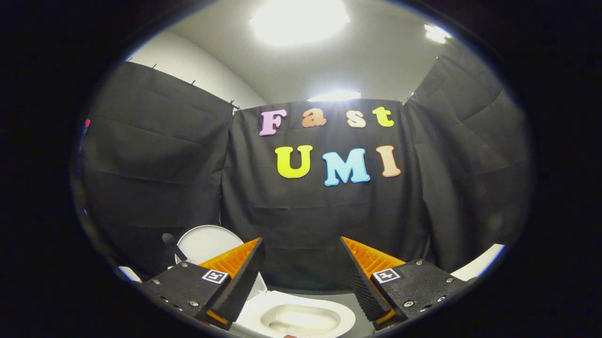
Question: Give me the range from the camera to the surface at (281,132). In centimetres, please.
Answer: About 140.1 centimetres from the camera.

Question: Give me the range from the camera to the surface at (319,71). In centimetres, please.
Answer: About 222.7 centimetres from the camera.

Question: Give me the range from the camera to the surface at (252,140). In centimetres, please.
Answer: About 137.2 centimetres from the camera.

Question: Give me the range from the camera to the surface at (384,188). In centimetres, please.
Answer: About 106.7 centimetres from the camera.

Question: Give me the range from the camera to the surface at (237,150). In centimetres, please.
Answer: About 132.9 centimetres from the camera.

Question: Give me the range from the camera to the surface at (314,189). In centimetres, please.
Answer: About 118.0 centimetres from the camera.

